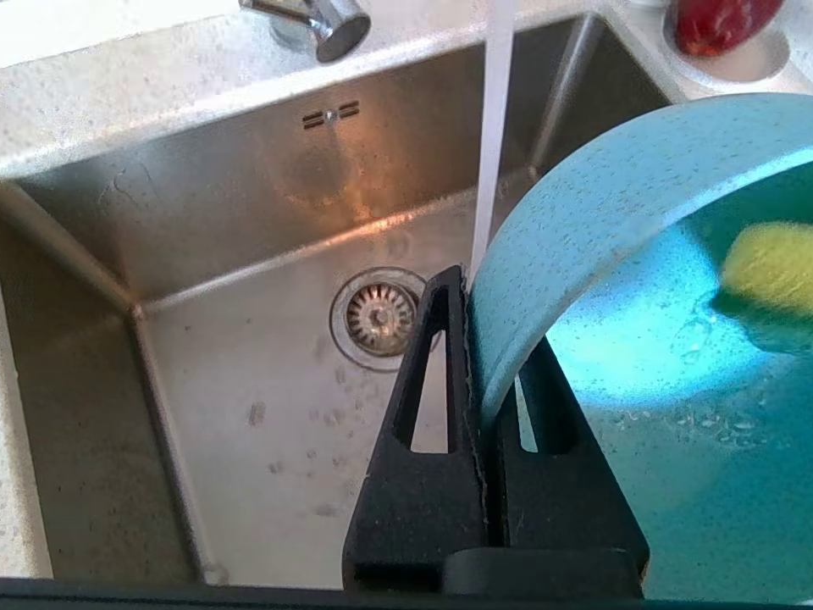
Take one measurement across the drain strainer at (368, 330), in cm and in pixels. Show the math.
Physical size ≈ 11.5 cm
Endpoints: (360, 365), (385, 267)
Size in pixels = √((385 − 360)² + (365 − 267)²) = 101 px
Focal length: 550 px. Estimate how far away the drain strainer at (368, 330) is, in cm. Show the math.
Distance = focal length × physical size / size in pixels = 550 × 11.5 / 101 = 62.6 cm
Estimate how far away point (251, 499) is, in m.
0.515
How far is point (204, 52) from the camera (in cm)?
43.8
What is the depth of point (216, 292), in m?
0.602
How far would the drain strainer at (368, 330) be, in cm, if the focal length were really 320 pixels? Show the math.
Distance = focal length × physical size / size in pixels = 320 × 11.5 / 101 = 36.4 cm
